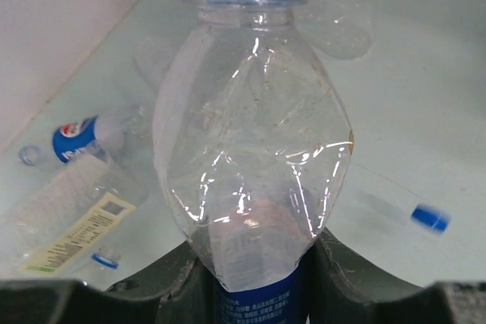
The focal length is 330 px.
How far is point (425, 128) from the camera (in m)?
0.37
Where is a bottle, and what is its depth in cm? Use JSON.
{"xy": [231, 176], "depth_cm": 8.9}
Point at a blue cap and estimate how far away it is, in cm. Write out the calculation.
Position in the image: (434, 219)
Opposite edges: (415, 209), (446, 225)
Span in the image = √((446 - 415)² + (225 - 209)²) = 35 px
True span ≈ 3.3 cm
Distance from the camera = focal length × true span / span in the image = 330 × 3.3 / 35 = 31.1 cm
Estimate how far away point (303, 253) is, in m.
0.10
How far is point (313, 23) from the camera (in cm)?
47.5
